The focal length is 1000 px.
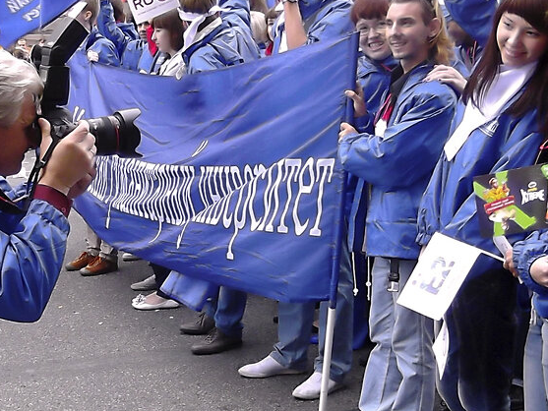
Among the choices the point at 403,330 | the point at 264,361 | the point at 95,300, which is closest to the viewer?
the point at 403,330

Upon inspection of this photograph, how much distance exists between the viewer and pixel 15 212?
2.43m

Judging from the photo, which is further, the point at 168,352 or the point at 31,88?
the point at 168,352

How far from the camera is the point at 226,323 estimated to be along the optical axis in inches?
225

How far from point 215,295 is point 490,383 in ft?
9.54

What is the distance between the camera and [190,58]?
5928mm

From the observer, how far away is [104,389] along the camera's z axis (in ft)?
16.7

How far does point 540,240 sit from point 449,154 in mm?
756

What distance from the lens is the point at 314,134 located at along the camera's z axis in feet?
14.5

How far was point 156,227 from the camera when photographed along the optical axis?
5597 millimetres

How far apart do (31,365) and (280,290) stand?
70.0 inches

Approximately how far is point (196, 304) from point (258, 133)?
125cm

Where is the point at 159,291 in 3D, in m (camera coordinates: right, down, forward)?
(-0.75, 0.57, 6.58)

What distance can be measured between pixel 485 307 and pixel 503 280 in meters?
0.10

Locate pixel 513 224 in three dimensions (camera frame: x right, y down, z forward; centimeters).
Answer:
(65, 5, 275)

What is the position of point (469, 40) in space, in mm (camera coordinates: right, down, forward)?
(876, -739, 4530)

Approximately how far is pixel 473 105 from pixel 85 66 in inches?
168

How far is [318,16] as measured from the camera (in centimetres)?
528

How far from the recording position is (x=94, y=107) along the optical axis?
683cm

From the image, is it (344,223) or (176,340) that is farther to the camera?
(176,340)

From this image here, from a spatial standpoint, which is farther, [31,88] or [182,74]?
[182,74]

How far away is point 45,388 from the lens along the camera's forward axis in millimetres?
5102

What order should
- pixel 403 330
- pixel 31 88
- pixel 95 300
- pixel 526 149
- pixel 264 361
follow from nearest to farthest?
pixel 31 88 → pixel 526 149 → pixel 403 330 → pixel 264 361 → pixel 95 300
